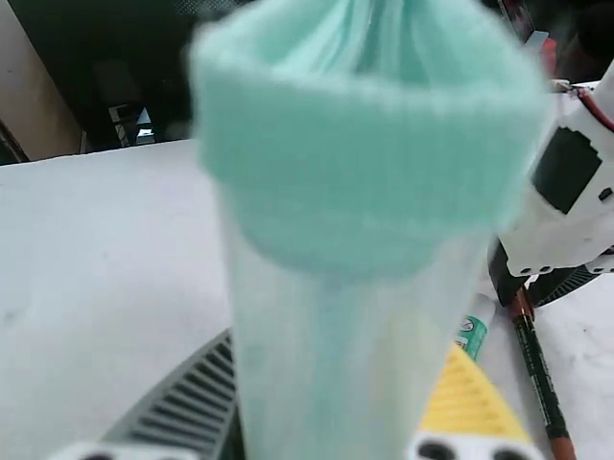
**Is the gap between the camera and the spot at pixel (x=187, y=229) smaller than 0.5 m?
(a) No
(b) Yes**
b

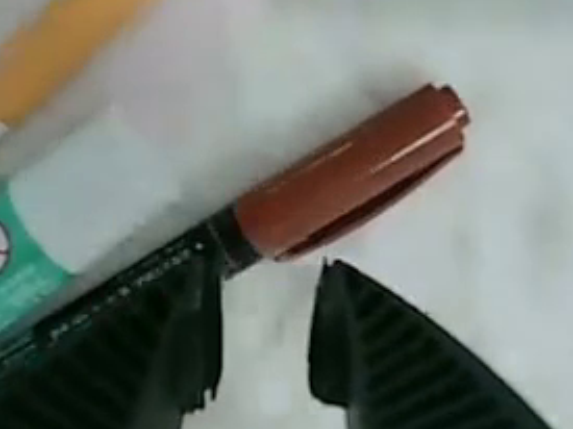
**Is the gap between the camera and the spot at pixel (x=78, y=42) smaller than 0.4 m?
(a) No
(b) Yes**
b

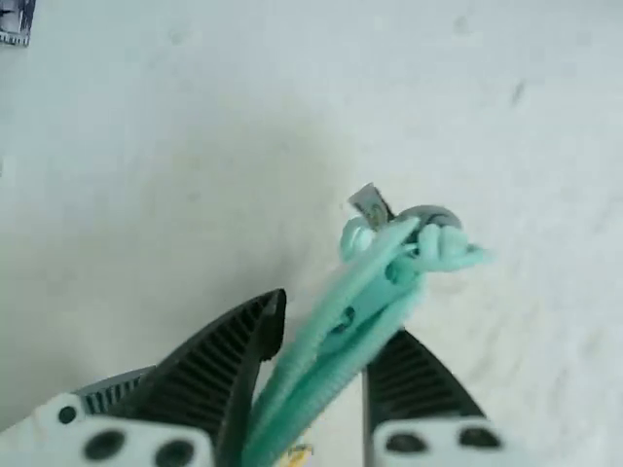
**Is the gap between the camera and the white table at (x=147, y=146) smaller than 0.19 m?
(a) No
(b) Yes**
a

